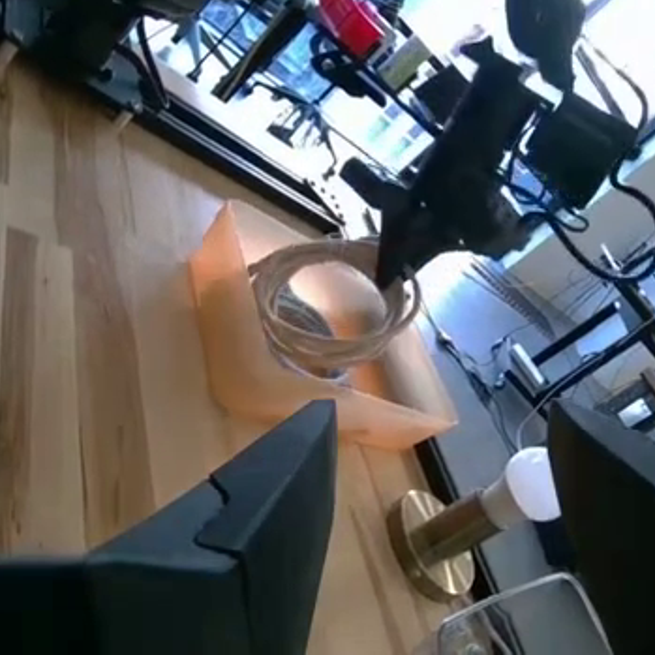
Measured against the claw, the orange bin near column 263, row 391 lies left.
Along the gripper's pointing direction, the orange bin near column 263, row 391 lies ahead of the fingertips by 0.327 m.
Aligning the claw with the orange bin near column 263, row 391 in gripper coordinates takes 0.115 m to the left and 0.162 m down.
